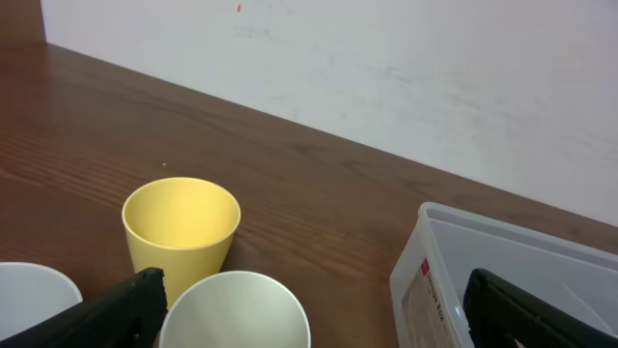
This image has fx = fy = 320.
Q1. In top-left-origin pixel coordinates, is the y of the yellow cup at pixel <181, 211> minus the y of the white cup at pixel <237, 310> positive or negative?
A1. negative

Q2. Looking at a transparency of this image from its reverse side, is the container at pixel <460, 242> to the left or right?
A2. left

